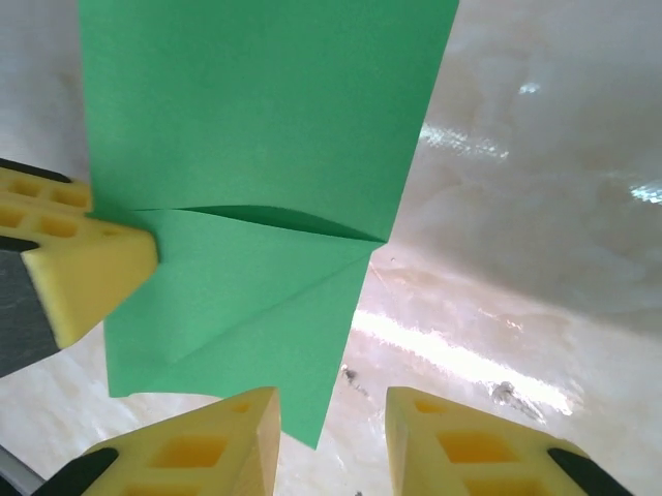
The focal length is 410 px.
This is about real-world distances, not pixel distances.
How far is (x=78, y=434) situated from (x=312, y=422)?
0.180 meters

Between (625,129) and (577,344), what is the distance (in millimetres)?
58

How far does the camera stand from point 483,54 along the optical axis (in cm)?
10.5

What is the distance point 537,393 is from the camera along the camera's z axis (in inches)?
4.81

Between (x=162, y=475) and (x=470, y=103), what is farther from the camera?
(x=470, y=103)

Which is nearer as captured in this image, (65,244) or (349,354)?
(65,244)

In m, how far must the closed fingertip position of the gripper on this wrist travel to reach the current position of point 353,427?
0.071

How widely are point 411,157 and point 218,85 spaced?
0.062 meters

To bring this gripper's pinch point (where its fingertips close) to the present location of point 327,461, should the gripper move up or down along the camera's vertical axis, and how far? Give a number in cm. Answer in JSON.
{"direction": "down", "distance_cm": 5.1}

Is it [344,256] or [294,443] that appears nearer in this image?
[344,256]

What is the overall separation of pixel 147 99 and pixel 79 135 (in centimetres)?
7.9

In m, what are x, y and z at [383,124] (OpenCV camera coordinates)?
(0.015, -0.038, 0.120)

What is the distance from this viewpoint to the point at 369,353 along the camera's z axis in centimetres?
14.4

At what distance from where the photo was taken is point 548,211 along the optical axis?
0.354 ft

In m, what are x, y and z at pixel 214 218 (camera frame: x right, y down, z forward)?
(-0.039, -0.011, 0.136)

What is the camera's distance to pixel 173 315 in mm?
151

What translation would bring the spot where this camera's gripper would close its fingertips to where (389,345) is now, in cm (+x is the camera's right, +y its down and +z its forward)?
(1.9, -0.3, 4.6)

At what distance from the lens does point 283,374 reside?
0.162 meters

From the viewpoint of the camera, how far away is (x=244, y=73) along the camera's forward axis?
0.397 feet

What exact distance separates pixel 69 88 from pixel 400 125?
14.7 centimetres

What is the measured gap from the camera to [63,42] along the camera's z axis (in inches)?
6.57

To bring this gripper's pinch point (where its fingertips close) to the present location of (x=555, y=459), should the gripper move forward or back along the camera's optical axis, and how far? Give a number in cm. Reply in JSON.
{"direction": "back", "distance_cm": 3.3}

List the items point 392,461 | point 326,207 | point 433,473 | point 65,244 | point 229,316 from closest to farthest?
point 433,473 → point 392,461 → point 65,244 → point 326,207 → point 229,316

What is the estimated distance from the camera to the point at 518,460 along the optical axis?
6.1 centimetres

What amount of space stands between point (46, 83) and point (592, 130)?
0.211 metres

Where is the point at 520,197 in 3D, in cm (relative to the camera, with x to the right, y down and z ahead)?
(5.1, -1.5, 11.0)

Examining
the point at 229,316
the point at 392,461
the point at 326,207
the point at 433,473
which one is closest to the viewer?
the point at 433,473
